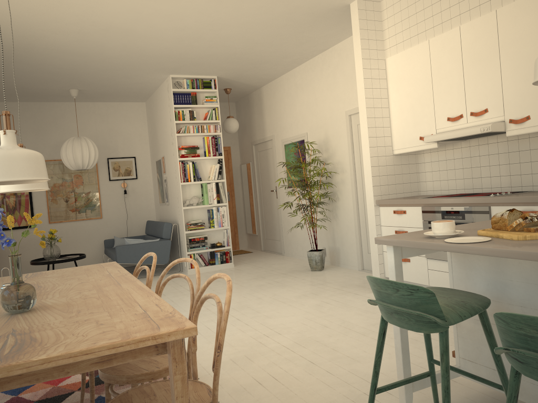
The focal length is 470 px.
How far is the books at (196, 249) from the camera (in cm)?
696.0
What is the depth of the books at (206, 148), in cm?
704.9
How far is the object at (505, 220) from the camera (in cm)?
188.5
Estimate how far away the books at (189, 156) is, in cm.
691.5
